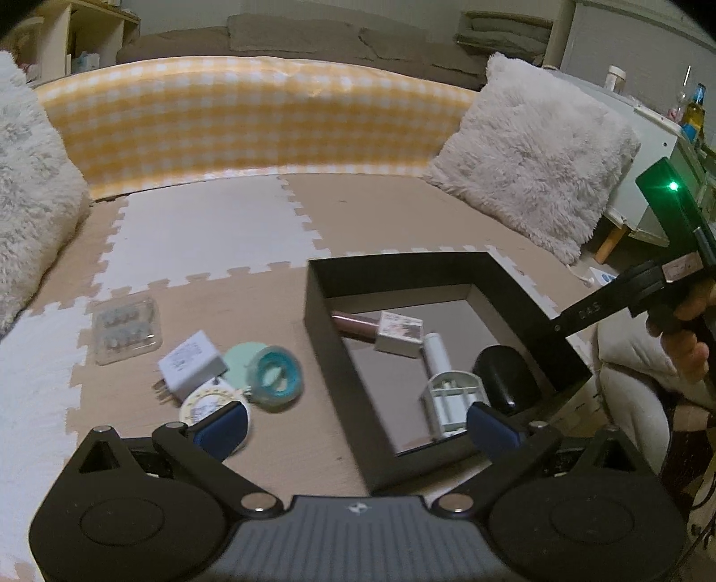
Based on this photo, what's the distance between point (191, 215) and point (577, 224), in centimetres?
67.1 centimetres
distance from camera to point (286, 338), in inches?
11.7 inches
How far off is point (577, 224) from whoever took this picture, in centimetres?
51.5 centimetres
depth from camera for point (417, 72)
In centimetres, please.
143.3 centimetres
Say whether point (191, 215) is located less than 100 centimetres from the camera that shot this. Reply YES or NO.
YES
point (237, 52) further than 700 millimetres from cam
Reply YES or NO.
YES
